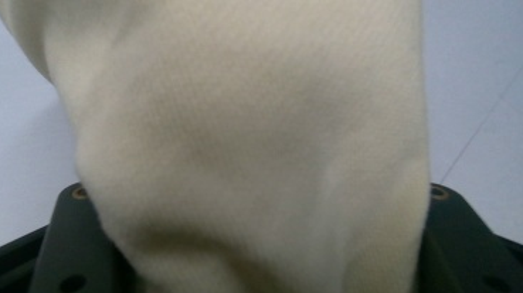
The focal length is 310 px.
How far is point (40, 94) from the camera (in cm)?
15.1
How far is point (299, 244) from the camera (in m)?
0.060
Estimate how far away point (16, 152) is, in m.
0.143
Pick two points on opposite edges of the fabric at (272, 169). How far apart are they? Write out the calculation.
Actual span ~ 7.1 cm
Endpoints: (78, 169), (428, 169)
Span in pixels = 428 - 78 = 350 px
